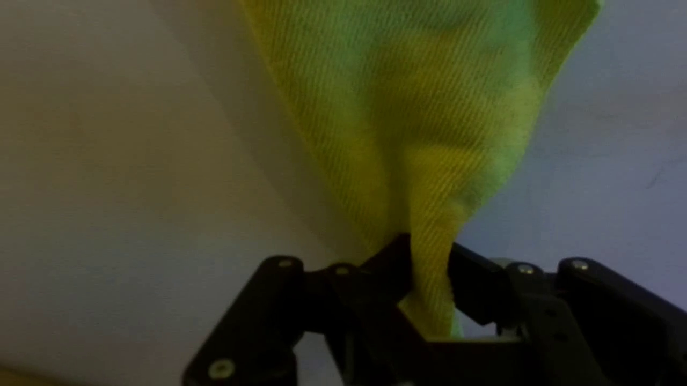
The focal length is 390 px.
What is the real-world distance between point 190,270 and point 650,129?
0.195m

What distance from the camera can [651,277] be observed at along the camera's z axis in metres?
0.170

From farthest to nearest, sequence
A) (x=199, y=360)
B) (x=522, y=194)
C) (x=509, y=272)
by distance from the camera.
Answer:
(x=522, y=194) > (x=509, y=272) > (x=199, y=360)

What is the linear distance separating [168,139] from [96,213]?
1.76 inches

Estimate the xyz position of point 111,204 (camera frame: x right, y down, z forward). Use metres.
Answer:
(-0.096, 0.004, 0.161)

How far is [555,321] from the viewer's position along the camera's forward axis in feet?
0.299

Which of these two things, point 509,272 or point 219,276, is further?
point 219,276

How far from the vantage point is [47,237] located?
0.540 feet

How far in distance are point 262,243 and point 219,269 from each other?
2.2cm

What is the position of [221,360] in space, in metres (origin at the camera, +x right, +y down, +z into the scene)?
(-0.027, 0.036, 0.086)

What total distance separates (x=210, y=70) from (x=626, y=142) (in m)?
0.165

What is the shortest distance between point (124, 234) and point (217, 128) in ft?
0.200

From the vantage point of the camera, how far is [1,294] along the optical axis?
17.1 cm

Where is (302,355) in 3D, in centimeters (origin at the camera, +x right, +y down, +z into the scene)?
(-1.0, 3.9, 9.6)

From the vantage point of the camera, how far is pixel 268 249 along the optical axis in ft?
0.546

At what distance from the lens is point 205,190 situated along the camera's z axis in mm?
160

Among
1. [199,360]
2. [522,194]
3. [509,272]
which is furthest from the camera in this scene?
[522,194]

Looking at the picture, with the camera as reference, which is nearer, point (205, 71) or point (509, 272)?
point (509, 272)

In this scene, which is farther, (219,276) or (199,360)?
(219,276)

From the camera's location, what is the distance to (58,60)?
14.8cm

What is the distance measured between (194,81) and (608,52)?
0.157m

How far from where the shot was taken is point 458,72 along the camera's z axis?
0.457ft

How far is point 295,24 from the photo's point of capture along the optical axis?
136mm
